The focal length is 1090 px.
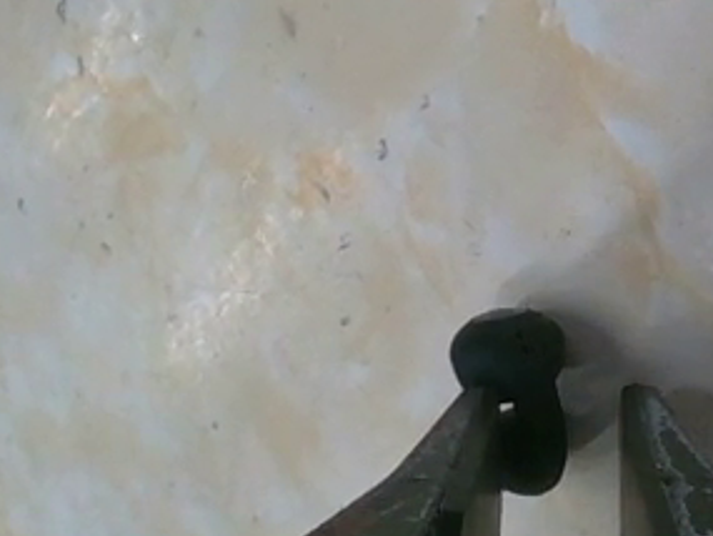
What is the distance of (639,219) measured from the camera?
14.2 cm

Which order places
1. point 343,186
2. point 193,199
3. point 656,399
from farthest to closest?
1. point 193,199
2. point 343,186
3. point 656,399

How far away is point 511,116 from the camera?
6.03 inches

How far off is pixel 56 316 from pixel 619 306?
139 millimetres

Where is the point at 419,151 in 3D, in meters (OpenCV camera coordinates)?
(0.010, -0.018, 0.167)

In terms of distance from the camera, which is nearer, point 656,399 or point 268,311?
point 656,399

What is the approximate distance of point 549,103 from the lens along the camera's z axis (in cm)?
14.8

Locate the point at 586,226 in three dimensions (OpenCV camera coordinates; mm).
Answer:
(32, -6, 148)

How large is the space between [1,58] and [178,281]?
0.07 metres

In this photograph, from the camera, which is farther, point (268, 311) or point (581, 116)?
point (268, 311)

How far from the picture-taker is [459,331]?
6.24 inches

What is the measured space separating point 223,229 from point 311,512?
2.09 inches

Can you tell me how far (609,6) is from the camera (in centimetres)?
13.9

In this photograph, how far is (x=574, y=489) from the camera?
159 millimetres

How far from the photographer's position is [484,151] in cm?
15.8

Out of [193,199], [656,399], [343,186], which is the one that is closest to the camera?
[656,399]

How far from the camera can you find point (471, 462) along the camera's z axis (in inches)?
4.48

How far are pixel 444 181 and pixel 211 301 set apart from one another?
0.06 meters

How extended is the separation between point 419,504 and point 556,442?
0.187 feet

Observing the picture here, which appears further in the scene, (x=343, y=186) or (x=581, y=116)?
(x=343, y=186)

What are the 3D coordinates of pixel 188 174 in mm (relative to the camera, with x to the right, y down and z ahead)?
(-29, -17, 206)

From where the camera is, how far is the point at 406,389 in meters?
0.18

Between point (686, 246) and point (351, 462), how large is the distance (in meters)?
0.08
